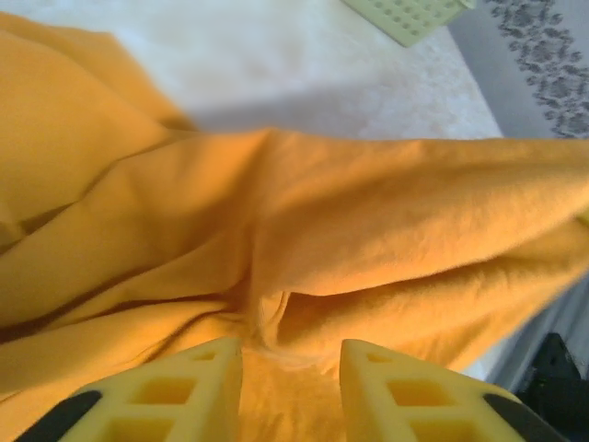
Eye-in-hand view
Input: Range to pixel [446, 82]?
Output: 489 millimetres.
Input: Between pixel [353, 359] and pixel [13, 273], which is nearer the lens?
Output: Pixel [353, 359].
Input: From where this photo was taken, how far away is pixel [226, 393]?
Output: 75 millimetres.
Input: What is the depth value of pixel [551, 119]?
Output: 544 millimetres.
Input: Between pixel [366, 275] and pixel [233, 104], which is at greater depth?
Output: Pixel [233, 104].
